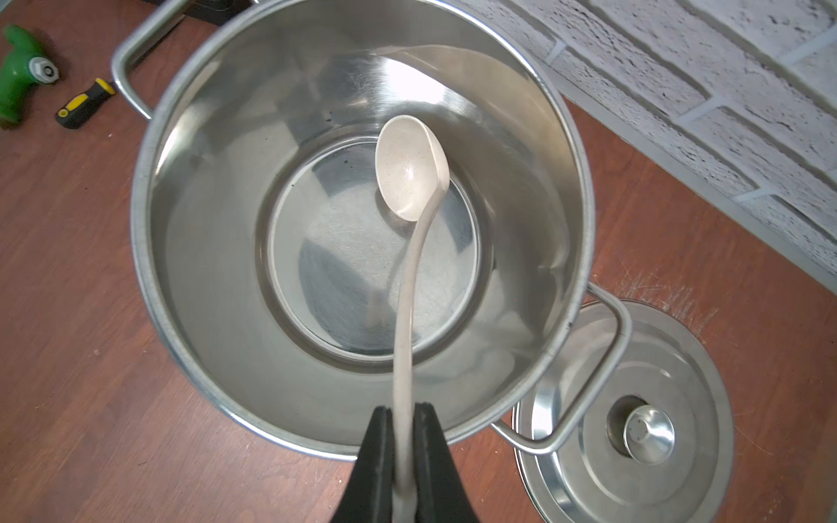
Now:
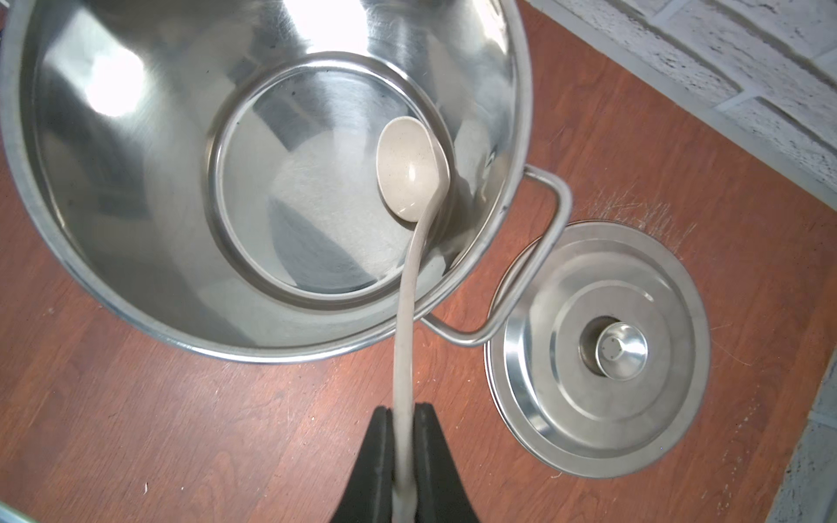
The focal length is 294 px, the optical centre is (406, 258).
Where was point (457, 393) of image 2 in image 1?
[484, 464]
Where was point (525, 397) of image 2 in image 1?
[551, 473]
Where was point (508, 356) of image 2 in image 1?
[535, 428]
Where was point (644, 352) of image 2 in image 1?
[671, 438]
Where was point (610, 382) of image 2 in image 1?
[637, 465]
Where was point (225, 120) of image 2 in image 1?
[283, 181]
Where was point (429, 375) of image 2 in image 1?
[458, 443]
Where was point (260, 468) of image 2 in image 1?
out of view
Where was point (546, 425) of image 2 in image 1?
[569, 501]
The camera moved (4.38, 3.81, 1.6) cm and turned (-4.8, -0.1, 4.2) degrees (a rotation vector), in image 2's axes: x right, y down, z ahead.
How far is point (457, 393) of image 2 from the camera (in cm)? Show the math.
In image 1: (484, 464)
Lens distortion: small, but non-square pixels can throw off triangulation
Estimated depth ≈ 31.7 cm
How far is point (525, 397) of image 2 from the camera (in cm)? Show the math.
In image 1: (551, 473)
Lens distortion: small, but non-square pixels can throw off triangulation
Estimated depth ≈ 31.4 cm
